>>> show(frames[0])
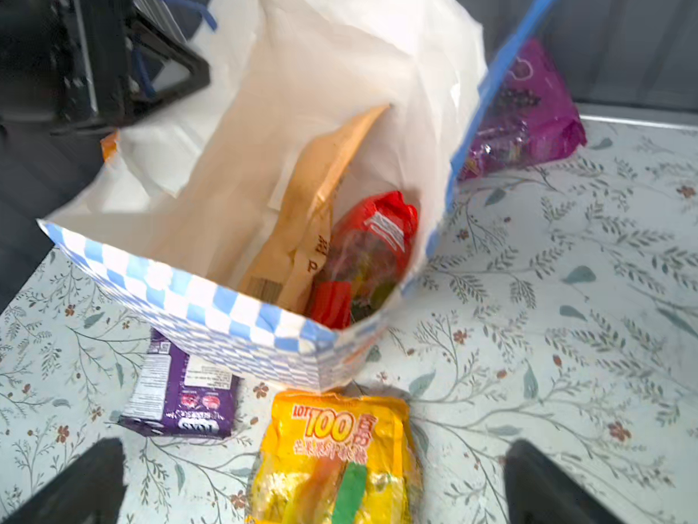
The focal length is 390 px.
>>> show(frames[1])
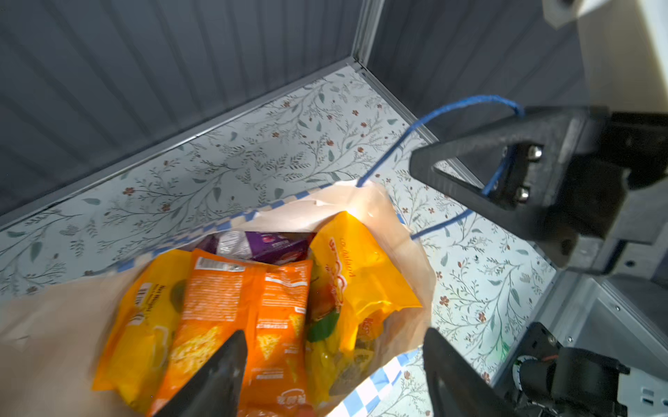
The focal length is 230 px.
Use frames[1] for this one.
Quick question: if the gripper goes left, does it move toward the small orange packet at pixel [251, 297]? Yes.
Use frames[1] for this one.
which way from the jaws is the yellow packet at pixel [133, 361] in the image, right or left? left
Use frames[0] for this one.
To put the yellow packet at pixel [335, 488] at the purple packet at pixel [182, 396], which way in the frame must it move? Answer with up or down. up
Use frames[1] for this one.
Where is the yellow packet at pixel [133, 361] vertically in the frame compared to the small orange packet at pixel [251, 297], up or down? down
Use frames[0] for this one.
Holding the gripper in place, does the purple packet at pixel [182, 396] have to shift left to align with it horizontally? No.
